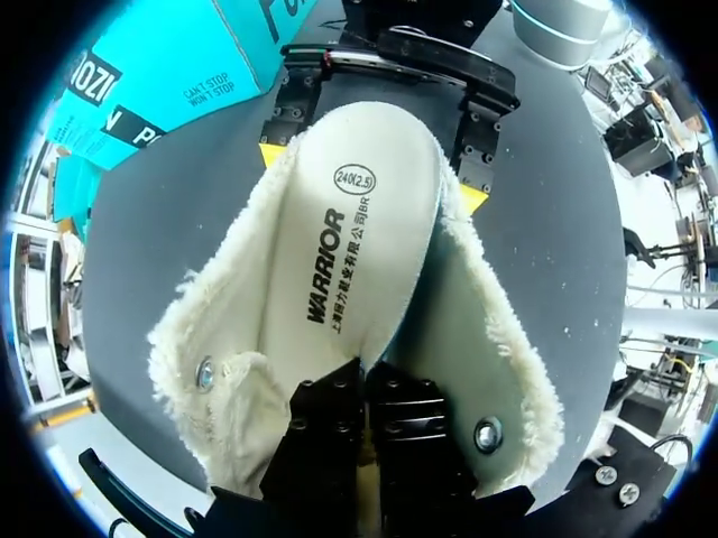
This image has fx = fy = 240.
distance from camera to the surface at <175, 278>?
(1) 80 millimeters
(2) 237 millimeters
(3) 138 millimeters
3

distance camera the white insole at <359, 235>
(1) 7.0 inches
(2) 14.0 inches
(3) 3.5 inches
3

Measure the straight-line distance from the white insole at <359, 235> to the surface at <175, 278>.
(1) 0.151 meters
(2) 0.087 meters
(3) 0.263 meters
1

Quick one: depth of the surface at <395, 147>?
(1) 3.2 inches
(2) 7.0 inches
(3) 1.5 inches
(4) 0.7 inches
1

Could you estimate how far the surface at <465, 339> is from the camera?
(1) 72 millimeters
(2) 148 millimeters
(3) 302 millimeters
1

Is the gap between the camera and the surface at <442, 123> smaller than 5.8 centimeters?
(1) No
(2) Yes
1

